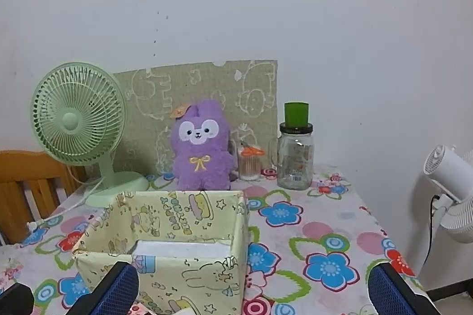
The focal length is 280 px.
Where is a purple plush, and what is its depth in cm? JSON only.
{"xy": [203, 164], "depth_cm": 58.6}
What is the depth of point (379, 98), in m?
0.665
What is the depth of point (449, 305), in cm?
102.2
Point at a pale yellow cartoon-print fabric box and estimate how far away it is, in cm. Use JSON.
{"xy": [210, 286], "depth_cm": 27.3}
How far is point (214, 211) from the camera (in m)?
0.399
